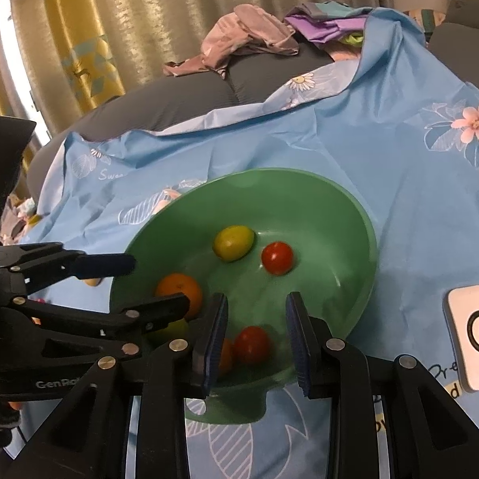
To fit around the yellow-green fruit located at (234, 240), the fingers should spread 0.044 metres.
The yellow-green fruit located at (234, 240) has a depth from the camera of 0.247 metres.
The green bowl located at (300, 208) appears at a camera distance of 0.232 metres.
